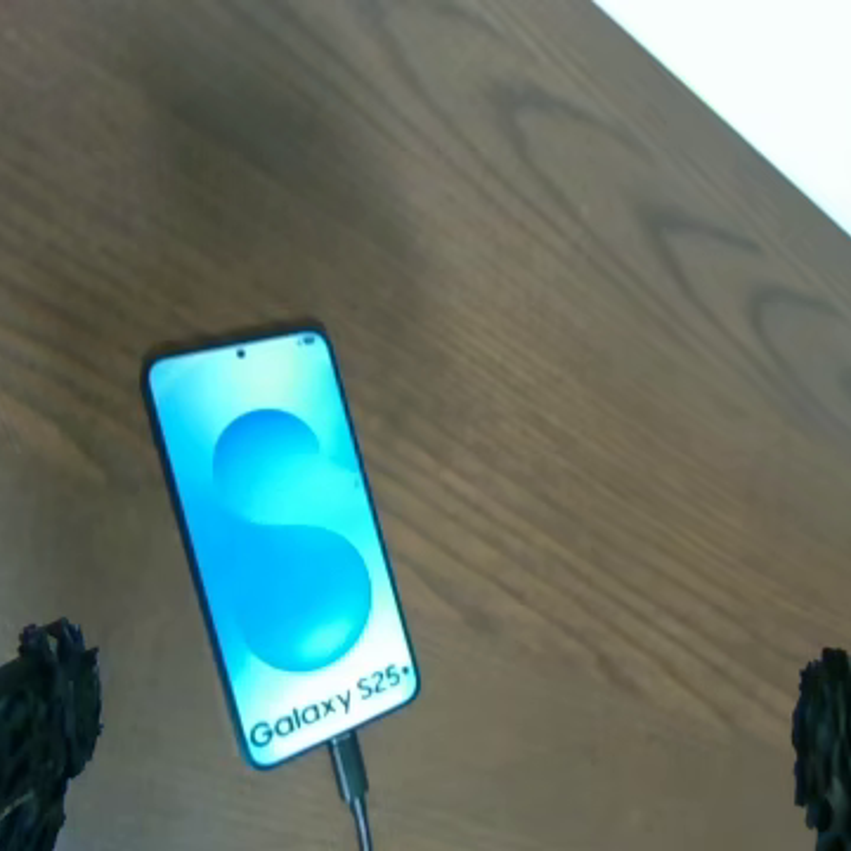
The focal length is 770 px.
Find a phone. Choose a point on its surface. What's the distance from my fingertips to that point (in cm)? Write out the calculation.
Where the fingertips would meet: pixel (438, 698), depth: about 9.5 cm
Phone: pixel (247, 410), depth: about 29.2 cm
Forward = object depth - fingertip depth = 29.2 - 9.5 = 19.7 cm
Right of the fingertips: about -7.5 cm
Down from the fingertips: about -4.0 cm
Straight-line distance = sqrt(forward^2 + right^2 + down^2) = sqrt(19.7^2 + (-7.5)^2 + (-4.0)^2) = 21.5 cm
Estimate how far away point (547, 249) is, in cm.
39.2
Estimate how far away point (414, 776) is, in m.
0.32
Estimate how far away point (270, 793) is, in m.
0.29
